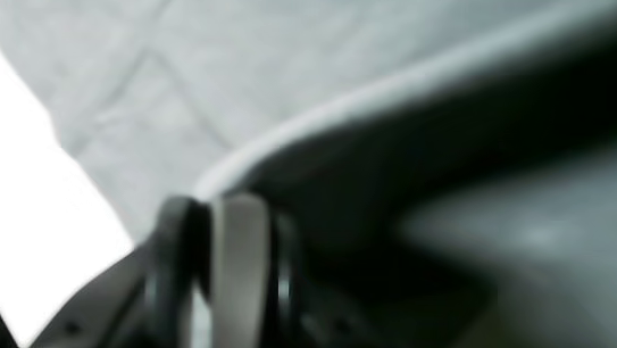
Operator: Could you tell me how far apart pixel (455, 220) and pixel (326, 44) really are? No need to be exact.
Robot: 6 cm
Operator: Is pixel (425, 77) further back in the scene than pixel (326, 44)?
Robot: no
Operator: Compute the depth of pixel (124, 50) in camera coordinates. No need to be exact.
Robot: 23 cm
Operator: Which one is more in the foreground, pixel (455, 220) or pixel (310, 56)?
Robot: pixel (455, 220)
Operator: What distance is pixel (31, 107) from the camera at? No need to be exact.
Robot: 28 cm
